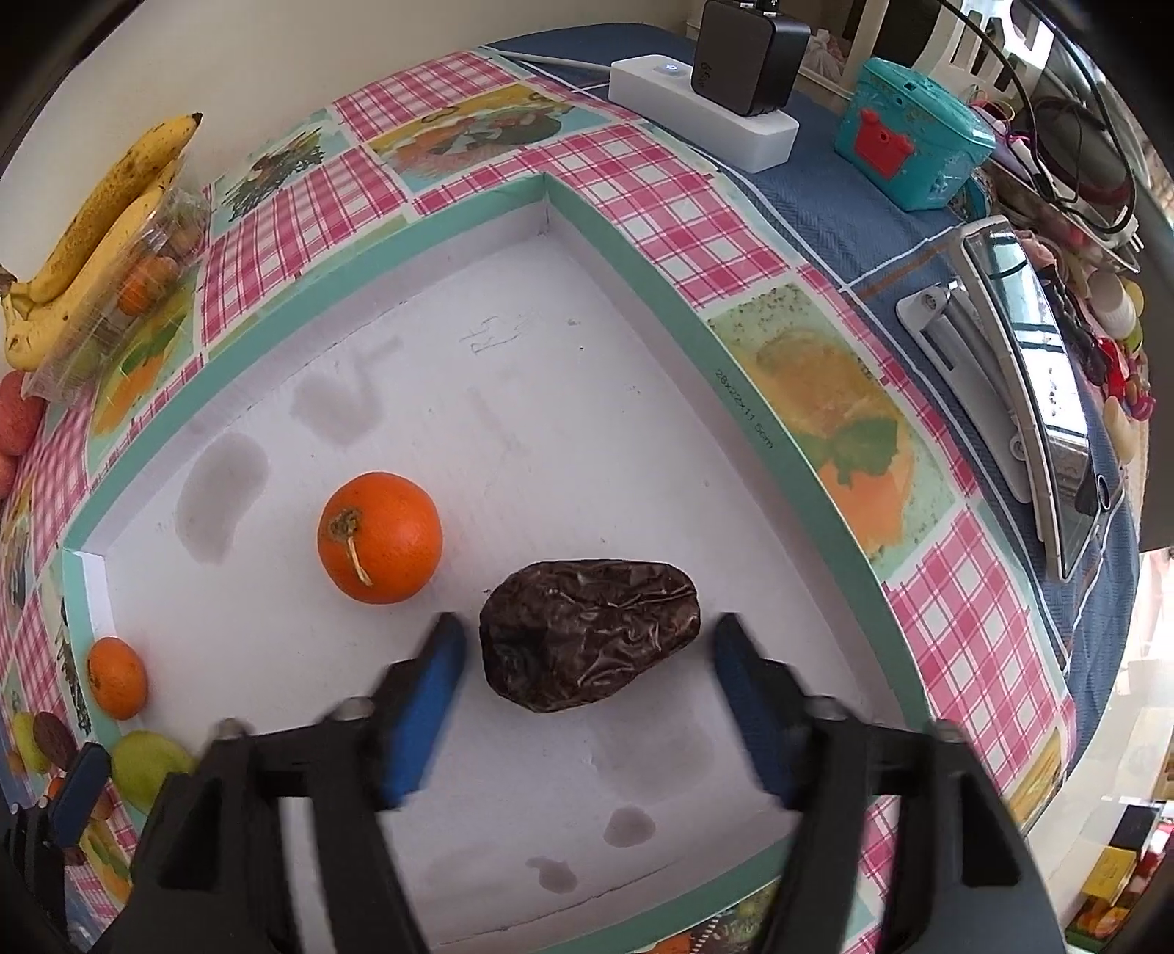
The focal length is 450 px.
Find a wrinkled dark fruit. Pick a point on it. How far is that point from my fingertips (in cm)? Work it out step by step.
Where the fingertips would meet: at (588, 628), depth ≈ 12.9 cm
Wrinkled dark fruit: at (569, 630), depth ≈ 9.6 cm
Ahead = object depth − fingertip depth = 9.6 − 12.9 = -3.3 cm
Right of the fingertips ≈ -0.5 cm
Down from the fingertips ≈ -0.9 cm
Straight-line distance = √(ahead² + right² + down²) = √((-3.3)² + (-0.5)² + (-0.9)²) = 3.5 cm
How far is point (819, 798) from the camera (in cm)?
4.6
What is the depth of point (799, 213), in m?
0.17
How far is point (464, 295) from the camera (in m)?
0.15
